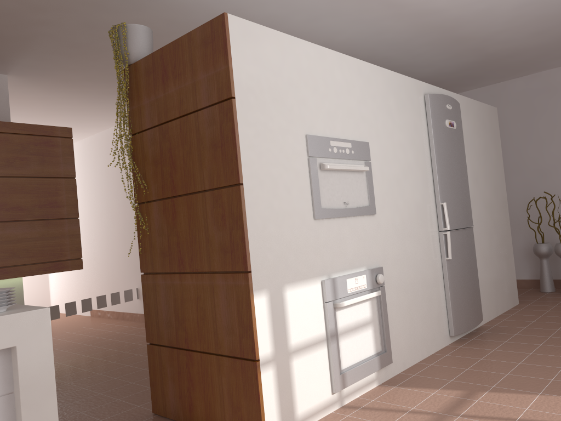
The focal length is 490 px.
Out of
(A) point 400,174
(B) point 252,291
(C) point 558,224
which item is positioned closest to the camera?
(B) point 252,291

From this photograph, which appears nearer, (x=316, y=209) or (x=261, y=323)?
(x=261, y=323)

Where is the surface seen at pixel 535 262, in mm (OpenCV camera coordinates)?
(3007, 617, 5729)

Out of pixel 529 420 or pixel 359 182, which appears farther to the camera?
pixel 359 182

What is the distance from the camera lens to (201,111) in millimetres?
2376

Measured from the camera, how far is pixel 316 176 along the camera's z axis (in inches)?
103

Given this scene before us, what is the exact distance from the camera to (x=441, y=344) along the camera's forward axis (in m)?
3.54

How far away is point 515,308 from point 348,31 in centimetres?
303

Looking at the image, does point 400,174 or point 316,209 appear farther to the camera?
point 400,174

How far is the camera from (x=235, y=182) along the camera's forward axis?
87.8 inches

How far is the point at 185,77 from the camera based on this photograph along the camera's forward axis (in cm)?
245

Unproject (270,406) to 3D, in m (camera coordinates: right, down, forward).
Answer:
(-0.04, 0.90, 2.22)

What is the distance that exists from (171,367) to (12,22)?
246 cm

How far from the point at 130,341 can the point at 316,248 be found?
10.1 ft

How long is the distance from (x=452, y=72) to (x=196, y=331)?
13.9 feet

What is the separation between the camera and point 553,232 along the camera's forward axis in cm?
559

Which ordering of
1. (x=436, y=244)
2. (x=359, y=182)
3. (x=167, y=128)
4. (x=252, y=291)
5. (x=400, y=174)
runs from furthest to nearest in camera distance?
(x=436, y=244)
(x=400, y=174)
(x=359, y=182)
(x=167, y=128)
(x=252, y=291)

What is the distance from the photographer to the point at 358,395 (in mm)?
2727

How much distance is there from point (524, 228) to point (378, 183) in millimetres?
3546

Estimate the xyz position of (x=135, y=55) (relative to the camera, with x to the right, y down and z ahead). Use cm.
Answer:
(-83, -88, 277)

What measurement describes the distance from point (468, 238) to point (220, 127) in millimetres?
2525

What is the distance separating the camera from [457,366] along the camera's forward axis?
310 centimetres

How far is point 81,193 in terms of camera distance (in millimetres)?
6935
